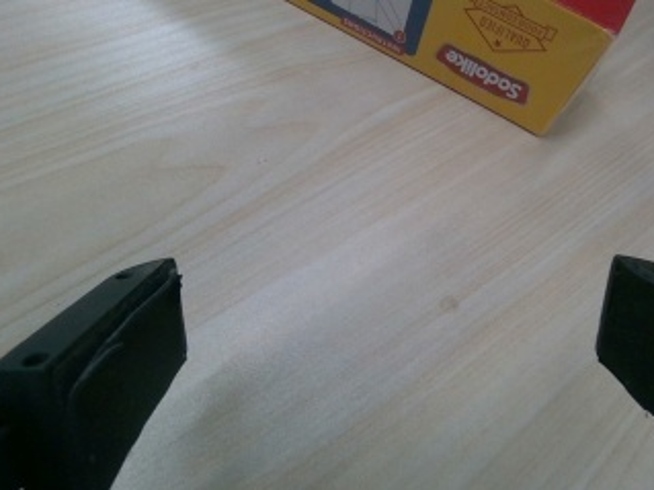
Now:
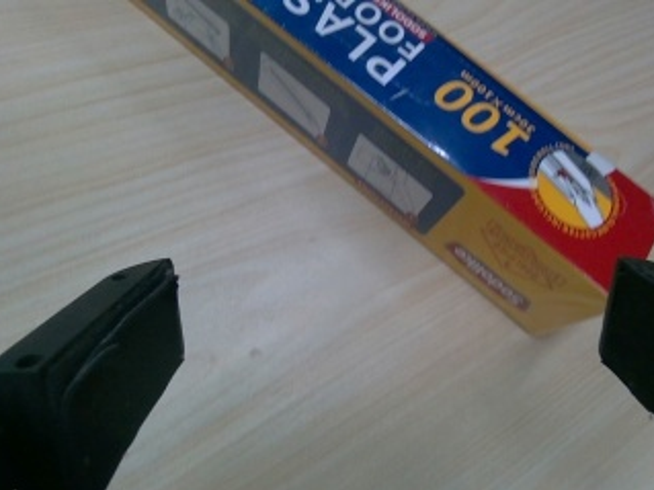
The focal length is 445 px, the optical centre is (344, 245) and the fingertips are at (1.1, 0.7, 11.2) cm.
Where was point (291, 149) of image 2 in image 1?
[277, 6]
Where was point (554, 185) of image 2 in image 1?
out of view
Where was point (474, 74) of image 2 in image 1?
out of view
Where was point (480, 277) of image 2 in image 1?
[476, 79]
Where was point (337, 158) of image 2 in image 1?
[319, 3]
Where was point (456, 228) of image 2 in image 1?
[442, 23]
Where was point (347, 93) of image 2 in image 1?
out of view
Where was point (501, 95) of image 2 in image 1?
out of view
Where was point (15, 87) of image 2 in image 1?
out of view
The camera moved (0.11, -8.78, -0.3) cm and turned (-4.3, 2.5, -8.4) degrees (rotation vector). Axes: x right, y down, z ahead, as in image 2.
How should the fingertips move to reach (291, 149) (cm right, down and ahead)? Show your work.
In image 1: (277, 6)
Lens distortion: small
Corrected for the turn = (277, 6) rotated by (4.3, -2.5, 8.4) degrees = (294, -50)
Shift in y = -50 − 149 = -199 px
Pixels from centre = -50 − 245 = -295 px
Depth = (focal length × move down − pixels from centre × move ahead) / shift = (445 × (-8.78) − (-295) × (-0.3)) / (-199) = (-3907.1 − 88.5) / (-199) = -3995.6 / (-199) = 20.1 cm
Right of the camera = (x − centre x) × depth / focal length = (291 − 344) × 20.1 / 445 = -2.4 cm
Down from the camera = (y − centre y) × depth / focal length = (149 − 245) × 20.1 / 445 = -4.3 cm
Offset = (right, down, depth) − fingertips = (-2.4, -4.3, 20.1) − (1.1, 0.7, 11.2) = (-3.5, -5.0, 8.9) cm
Would closing now pinch that exact spot? no
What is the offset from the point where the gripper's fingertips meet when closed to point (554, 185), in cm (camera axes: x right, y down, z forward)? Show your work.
In image 1: out of view, so can't triangulate
Depth by eye ≈ 15.6 cm
Right of the camera = (x − centre x) × depth / focal length = (554 − 344) × 15.6 / 445 = 7.4 cm
Down from the camera = (y − centre y) × depth / focal length = (185 − 245) × 15.6 / 445 = -2.1 cm
Offset = (right, down, depth) − fingertips = (7.4, -2.1, 15.6) − (1.1, 0.7, 11.2) = (6.3, -2.8, 4.4) cm
Would closing now pinch that exact spot? no
